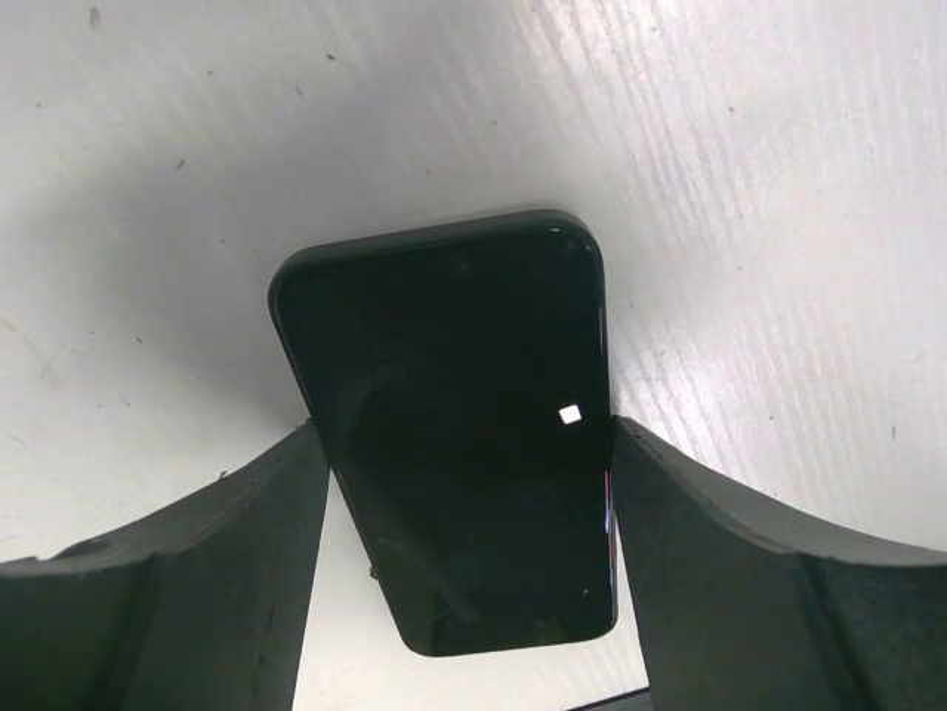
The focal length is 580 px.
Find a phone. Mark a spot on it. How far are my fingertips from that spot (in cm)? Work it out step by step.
Where the fingertips would meet: pixel (469, 431), depth ≈ 14.9 cm
Phone: pixel (446, 347), depth ≈ 12.7 cm
Ahead = object depth − fingertip depth = 12.7 − 14.9 = -2.2 cm
Right of the fingertips ≈ -0.5 cm
Down from the fingertips ≈ -2.1 cm
Total distance = √(ahead² + right² + down²) = √((-2.2)² + (-0.5)² + (-2.1)²) = 3.1 cm
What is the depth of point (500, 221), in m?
0.12
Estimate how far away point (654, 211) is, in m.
0.12
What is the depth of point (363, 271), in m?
0.12
